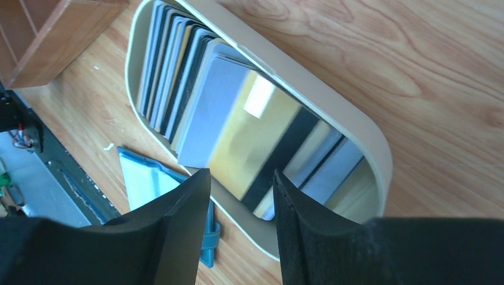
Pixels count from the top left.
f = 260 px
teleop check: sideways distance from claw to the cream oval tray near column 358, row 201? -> Right by 64 millimetres
